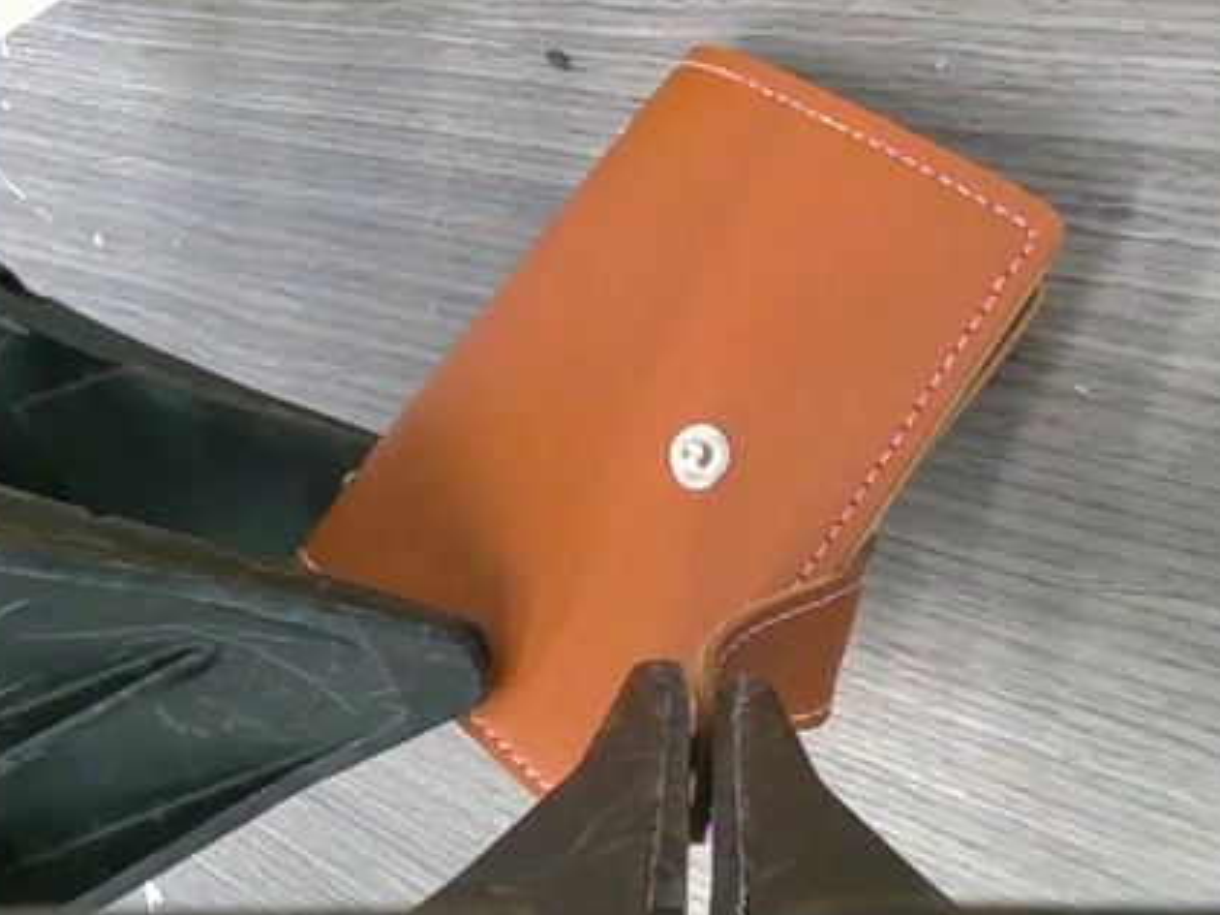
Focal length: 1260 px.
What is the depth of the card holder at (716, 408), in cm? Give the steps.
Actual span ≈ 10.3 cm
Edge pixels: (477, 737), (941, 149)
Apparent span = √((941 - 477)² + (737 - 149)²) = 749 px
Distance from the camera = focal length × actual span / apparent span = 1260 × 10.3 / 749 = 17.3 cm
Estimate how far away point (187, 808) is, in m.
0.17
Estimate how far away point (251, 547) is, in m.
0.21
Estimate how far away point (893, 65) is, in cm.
19.7
